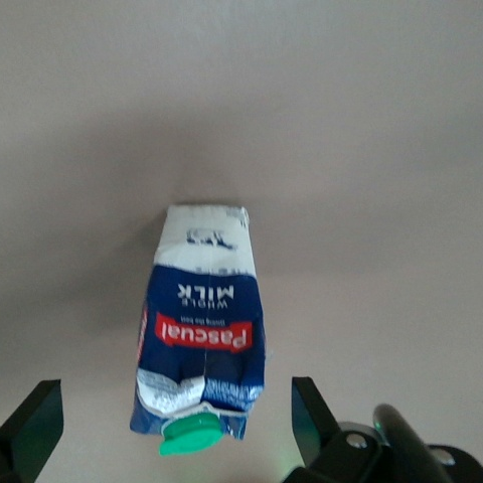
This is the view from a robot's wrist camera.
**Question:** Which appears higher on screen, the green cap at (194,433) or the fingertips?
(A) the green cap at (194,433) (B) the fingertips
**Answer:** B

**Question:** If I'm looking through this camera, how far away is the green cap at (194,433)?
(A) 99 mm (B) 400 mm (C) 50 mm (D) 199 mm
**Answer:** D

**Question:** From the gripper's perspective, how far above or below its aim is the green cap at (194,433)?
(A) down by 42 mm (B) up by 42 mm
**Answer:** A

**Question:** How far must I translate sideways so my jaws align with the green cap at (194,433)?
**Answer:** Right by 7 mm.

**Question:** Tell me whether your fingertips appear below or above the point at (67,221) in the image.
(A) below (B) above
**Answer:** A

